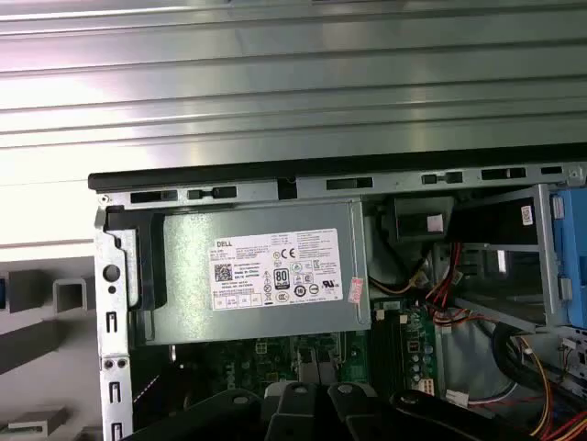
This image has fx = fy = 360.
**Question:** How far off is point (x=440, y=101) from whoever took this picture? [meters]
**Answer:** 0.384 meters

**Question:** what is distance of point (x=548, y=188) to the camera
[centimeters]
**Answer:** 21.4 centimeters

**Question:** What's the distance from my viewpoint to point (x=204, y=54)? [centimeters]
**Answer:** 38.1 centimeters

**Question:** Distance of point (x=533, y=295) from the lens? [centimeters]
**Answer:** 31.6 centimeters

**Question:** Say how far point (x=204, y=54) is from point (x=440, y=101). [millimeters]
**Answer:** 256 millimeters

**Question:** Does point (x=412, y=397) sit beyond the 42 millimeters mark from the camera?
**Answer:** yes

